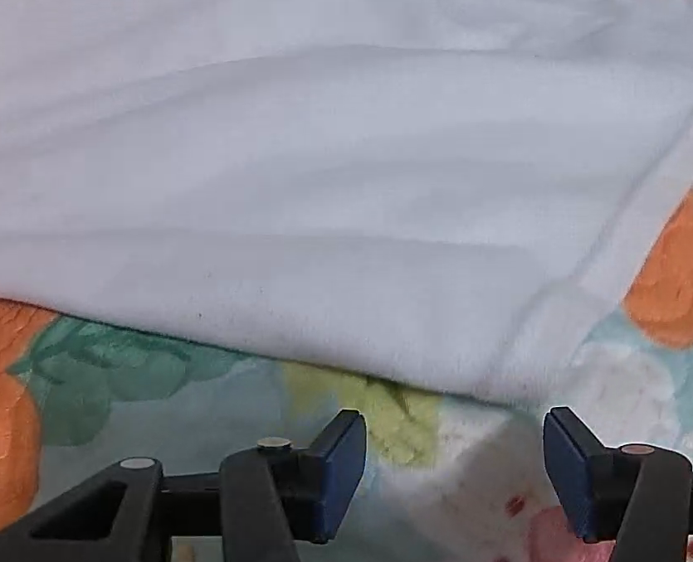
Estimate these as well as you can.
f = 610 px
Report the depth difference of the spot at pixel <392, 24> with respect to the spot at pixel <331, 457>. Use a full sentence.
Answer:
Along the optical axis, the spot at pixel <392, 24> is offset behind the spot at pixel <331, 457> by 23.6 cm.
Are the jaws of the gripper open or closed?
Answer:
Open
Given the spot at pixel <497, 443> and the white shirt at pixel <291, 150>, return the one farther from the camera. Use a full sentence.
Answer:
Comparing how far the spot at pixel <497, 443> and the white shirt at pixel <291, 150> are from the camera, the farther is the white shirt at pixel <291, 150>.
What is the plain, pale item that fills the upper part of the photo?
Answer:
It is a piece of white fabric with a hemmed edge, possibly a garment.
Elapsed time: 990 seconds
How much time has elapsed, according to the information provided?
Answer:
990 seconds
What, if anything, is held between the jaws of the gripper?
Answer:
Nothing
